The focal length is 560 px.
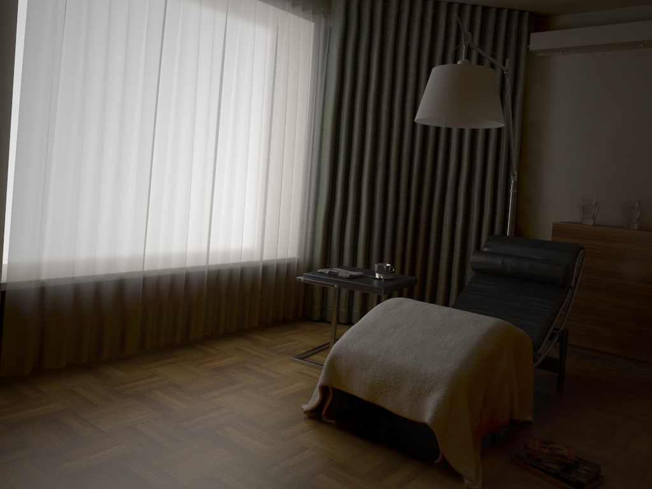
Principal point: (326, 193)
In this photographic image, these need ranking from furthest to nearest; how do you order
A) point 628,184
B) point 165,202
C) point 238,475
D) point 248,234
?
point 628,184 → point 248,234 → point 165,202 → point 238,475

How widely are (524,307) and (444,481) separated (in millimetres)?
1341

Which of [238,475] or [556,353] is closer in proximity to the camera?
[238,475]

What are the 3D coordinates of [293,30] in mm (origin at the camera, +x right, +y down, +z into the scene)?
(-231, -1150, 3967)

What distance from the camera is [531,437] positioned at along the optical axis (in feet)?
7.62

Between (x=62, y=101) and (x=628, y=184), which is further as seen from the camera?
(x=628, y=184)

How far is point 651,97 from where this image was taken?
394 centimetres

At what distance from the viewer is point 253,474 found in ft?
6.62

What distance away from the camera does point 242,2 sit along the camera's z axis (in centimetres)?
356

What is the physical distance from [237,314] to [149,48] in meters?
1.78

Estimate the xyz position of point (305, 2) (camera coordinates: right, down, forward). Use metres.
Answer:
(-0.15, -1.40, 4.12)

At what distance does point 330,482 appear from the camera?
200 centimetres

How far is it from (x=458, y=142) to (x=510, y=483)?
8.77 feet

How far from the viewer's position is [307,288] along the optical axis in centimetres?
426

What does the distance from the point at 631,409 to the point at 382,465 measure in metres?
1.59

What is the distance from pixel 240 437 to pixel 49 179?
1.52 metres

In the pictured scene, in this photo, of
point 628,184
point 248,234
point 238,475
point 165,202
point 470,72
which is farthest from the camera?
point 628,184

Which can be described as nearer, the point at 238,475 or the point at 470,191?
the point at 238,475

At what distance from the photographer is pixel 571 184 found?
4267 millimetres

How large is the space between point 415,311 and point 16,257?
6.16ft

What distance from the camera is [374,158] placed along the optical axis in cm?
425

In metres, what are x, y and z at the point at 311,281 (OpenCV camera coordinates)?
(-0.09, 0.50, 3.22)

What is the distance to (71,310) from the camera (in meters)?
2.85
